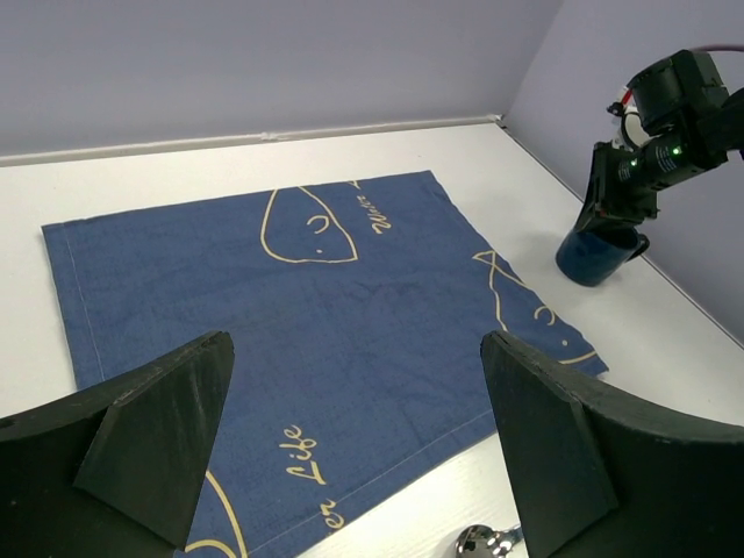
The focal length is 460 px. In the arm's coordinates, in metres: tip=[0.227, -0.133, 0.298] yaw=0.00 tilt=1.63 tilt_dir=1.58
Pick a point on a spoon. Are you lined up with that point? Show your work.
Spoon: at (479, 541)
Where the gripper would land if it went straight down: (283, 546)
Gap right in the image ≈ 0.161 m
Gap up in the image ≈ 0.008 m
Image right, in the arm's axes = (cos(yaw), sin(yaw)) = (cos(0.00), sin(0.00)) = (1.000, 0.000)
Image up, in the arm's axes = (-sin(yaw), cos(yaw)) = (0.000, 1.000)
Move = gap right × image right + gap up × image up = 0.161 × (1.000, 0.000) + 0.008 × (0.000, 1.000) = (0.161, 0.008) m
New position = tip + move = (0.227, -0.133) + (0.161, 0.008) = (0.388, -0.125) m
Length of the move = √(0.161² + 0.008²) = 0.161 m
Lined up (within 0.02 m)? 0.161 ≥ 0.02, so no
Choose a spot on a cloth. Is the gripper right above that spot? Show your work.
Cloth: at (357, 293)
Where the gripper would land if it went straight down: (283, 546)
Gap right in the image ≈ 0.053 m
Gap up in the image ≈ 0.272 m
Image right, in the arm's axes = (cos(yaw), sin(yaw)) = (cos(0.00), sin(0.00)) = (1.000, 0.000)
Image up, in the arm's axes = (-sin(yaw), cos(yaw)) = (0.000, 1.000)
Move = gap right × image right + gap up × image up = 0.053 × (1.000, 0.000) + 0.272 × (0.000, 1.000) = (0.053, 0.272) m
New position = tip + move = (0.227, -0.133) + (0.053, 0.272) = (0.280, 0.139) m
Length of the move = √(0.053² + 0.272²) = 0.277 m
Lined up (within 0.02 m)? 0.277 ≥ 0.02, so no
